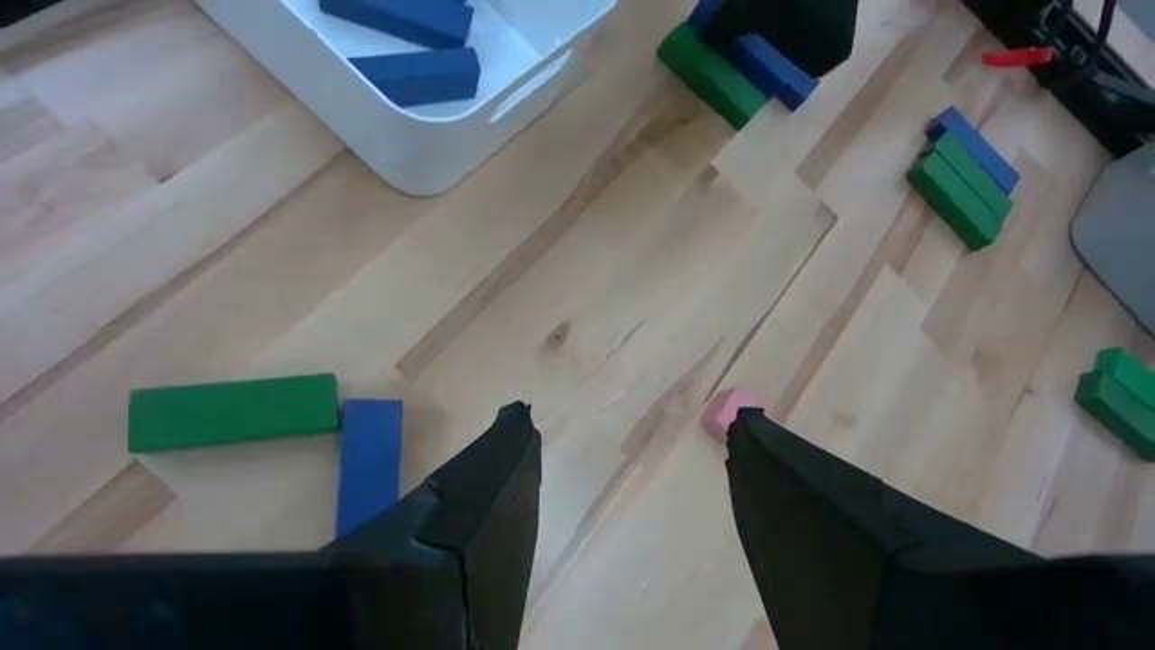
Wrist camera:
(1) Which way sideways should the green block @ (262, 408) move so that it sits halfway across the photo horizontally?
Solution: right
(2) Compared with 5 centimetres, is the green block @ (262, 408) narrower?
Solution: yes
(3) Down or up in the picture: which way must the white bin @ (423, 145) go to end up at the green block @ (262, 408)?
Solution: down
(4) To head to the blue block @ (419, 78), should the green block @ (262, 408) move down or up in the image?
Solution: up
